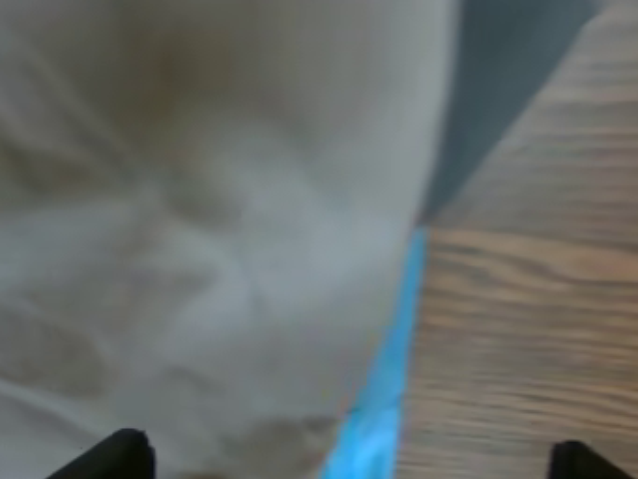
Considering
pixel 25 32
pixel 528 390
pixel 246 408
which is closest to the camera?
pixel 25 32

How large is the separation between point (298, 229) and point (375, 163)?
0.080ft

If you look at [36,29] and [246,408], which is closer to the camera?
[36,29]

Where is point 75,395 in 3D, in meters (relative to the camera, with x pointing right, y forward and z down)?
(-0.058, 0.148, 0.037)

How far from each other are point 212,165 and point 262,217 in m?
0.02

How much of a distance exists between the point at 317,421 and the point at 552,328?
0.09m

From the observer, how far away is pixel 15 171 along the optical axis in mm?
136

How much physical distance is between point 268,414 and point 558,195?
4.29 inches

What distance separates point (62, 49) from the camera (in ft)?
0.45

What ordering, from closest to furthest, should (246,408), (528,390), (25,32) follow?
(25,32), (246,408), (528,390)

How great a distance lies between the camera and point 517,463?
212 mm

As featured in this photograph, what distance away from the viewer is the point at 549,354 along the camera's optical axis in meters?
0.20

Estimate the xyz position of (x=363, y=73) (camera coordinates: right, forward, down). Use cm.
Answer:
(1.1, 14.2, -3.9)

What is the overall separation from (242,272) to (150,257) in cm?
2.1

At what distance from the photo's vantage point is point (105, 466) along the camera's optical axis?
80 mm

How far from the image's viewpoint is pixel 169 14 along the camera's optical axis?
139 mm

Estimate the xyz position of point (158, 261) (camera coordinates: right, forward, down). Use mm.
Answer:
(-37, 142, 5)

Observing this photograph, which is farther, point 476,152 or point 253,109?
point 476,152

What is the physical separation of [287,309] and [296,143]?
4.0 cm

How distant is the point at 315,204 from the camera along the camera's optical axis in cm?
14.6

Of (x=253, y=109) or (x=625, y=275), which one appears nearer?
(x=253, y=109)

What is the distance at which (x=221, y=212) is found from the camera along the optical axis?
14.3 cm

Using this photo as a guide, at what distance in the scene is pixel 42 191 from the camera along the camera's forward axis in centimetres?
13.7
